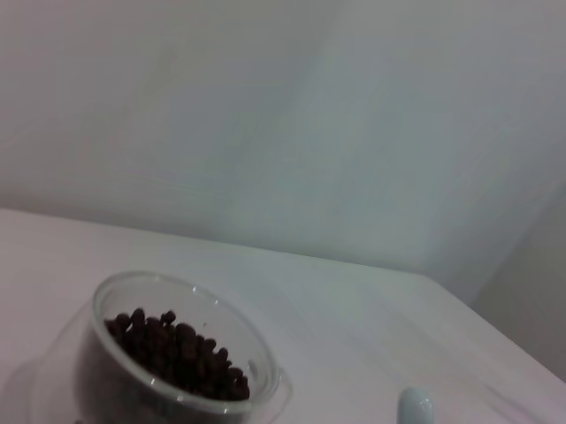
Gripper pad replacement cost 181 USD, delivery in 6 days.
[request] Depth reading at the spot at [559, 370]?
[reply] Close to 39.0 inches.
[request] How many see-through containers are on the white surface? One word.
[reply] One
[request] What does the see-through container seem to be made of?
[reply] Clear glass or plastic
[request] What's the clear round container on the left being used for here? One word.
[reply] Holding
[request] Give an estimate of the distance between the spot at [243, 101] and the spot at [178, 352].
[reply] roughly 11.7 inches
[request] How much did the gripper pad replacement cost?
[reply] The gripper pad replacement cost 181 USD.
